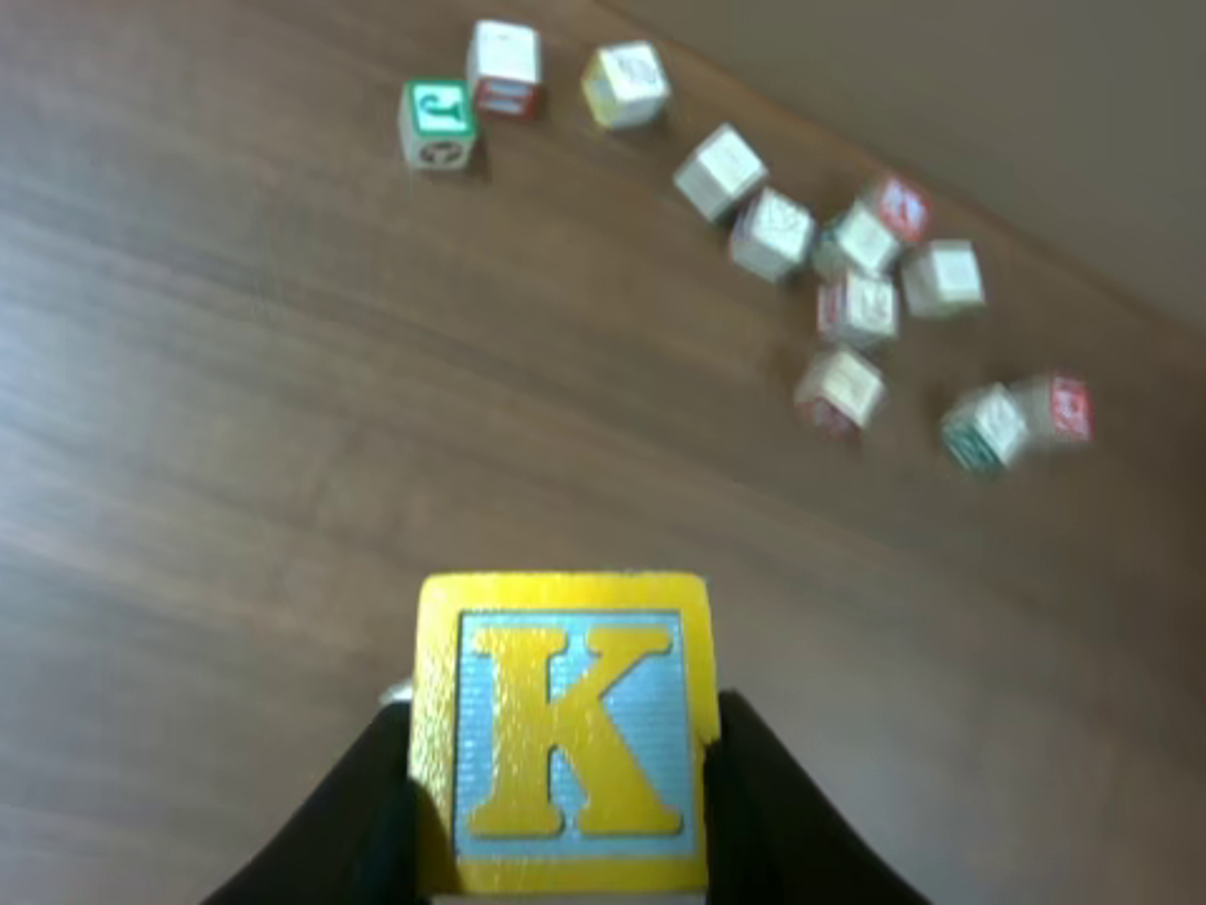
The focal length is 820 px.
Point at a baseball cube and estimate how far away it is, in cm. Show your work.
Position in the image: (503, 54)
Opposite edges: (468, 69), (538, 69)
Span in the image = 538 - 468 = 70 px
Actual span: about 3.5 cm
Depth = focal length * actual span / span in the image = 820 * 3.5 / 70 = 41.0 cm
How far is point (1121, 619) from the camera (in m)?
0.494
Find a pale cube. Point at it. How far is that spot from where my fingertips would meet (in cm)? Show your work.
Where the fingertips would meet: at (565, 743), depth: about 9.5 cm
Pale cube: at (626, 79), depth: about 41.8 cm
Ahead = object depth - fingertip depth = 41.8 - 9.5 = 32.3 cm
Right of the fingertips: about 2.8 cm
Down from the fingertips: about -22.7 cm
Total distance = sqrt(ahead^2 + right^2 + down^2) = sqrt(32.3^2 + 2.8^2 + (-22.7)^2) = 39.6 cm
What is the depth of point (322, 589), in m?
0.357
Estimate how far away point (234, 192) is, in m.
0.376
